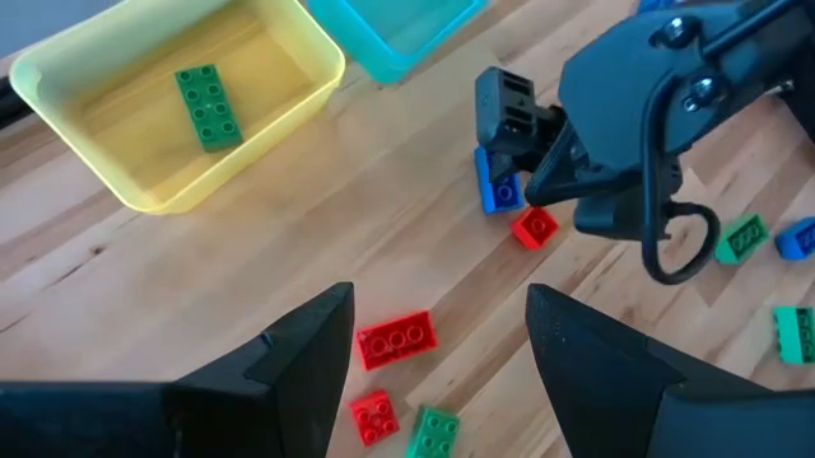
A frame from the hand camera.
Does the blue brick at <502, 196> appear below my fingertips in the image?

No.

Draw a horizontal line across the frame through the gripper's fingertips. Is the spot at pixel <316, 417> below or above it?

In the frame, the spot at pixel <316, 417> is below the gripper's fingertips.

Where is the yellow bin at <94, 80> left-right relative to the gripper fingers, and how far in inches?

Roughly 9.8 inches to the left for the yellow bin.

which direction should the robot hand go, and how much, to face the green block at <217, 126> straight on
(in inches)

Roughly 6.4 inches to the left and 0.9 inches up.

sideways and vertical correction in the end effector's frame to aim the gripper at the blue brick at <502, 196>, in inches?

To center the blue brick at <502, 196> on the tool axis, the gripper moves 3.0 inches to the right and 1.8 inches down.

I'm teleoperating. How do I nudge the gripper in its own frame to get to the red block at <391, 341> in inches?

The move is 1.0 inches to the left, 5.8 inches down and 7.7 inches forward.

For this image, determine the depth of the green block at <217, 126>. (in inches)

Around 12.8 inches.

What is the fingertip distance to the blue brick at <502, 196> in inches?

Something like 11.7 inches.

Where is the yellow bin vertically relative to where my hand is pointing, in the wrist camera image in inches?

Go 2.3 inches up.

